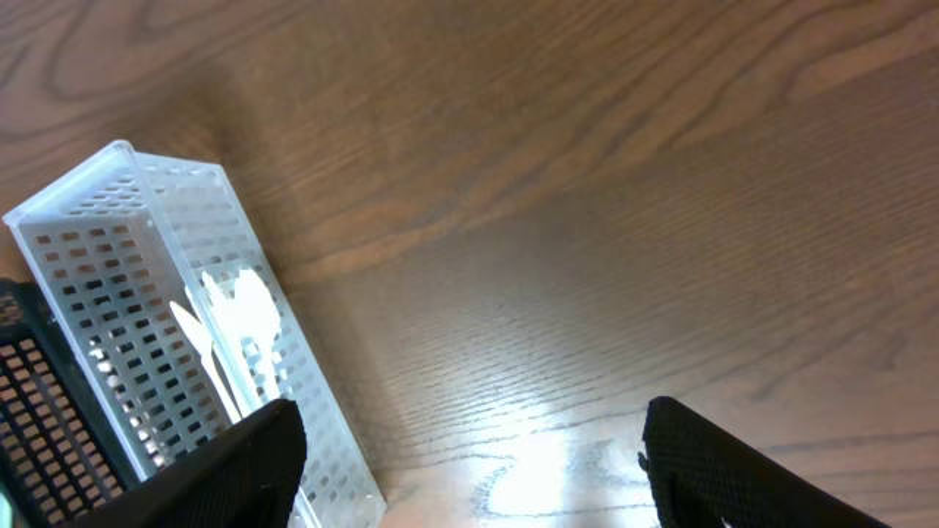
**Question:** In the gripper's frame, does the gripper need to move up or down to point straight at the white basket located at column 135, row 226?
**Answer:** down

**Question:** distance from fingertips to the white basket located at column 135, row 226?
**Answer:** 421 mm

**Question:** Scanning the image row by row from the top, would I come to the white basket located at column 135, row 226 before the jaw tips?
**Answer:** yes

